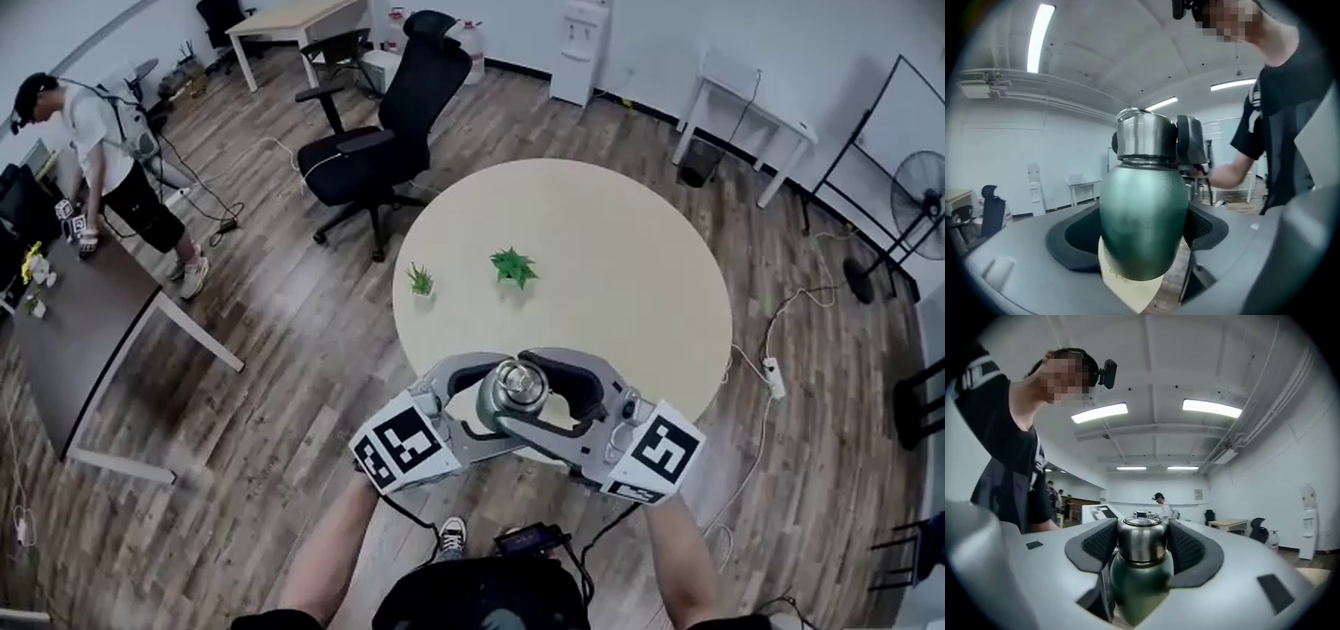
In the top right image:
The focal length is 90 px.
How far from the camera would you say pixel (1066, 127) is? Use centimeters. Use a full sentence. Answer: The estimated depth of pixel (1066, 127) from the camera is 214.9 centimeters.
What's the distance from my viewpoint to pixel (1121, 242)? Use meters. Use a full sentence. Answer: Looking through the camera, pixel (1121, 242) is about 0.065 meters away.
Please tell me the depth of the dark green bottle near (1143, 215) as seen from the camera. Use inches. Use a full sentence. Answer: The dark green bottle near (1143, 215) sits 2.5 inches from the camera.
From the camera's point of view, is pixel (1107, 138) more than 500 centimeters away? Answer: no
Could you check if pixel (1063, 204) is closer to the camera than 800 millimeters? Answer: no
